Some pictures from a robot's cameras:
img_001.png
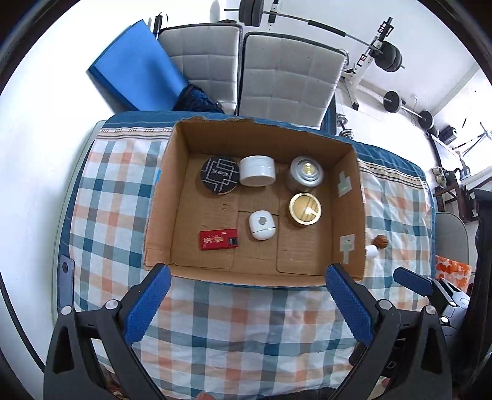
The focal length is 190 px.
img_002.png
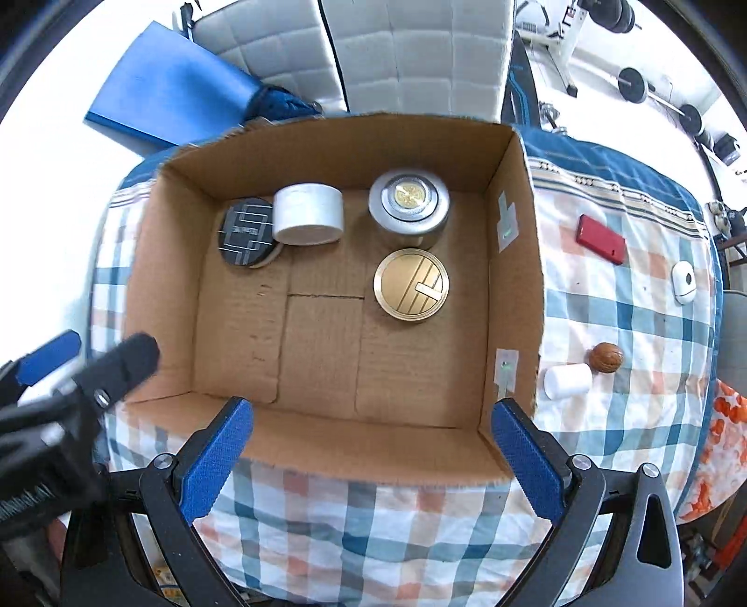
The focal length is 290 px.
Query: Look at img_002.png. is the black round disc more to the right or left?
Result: left
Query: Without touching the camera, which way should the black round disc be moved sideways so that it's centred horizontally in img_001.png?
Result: left
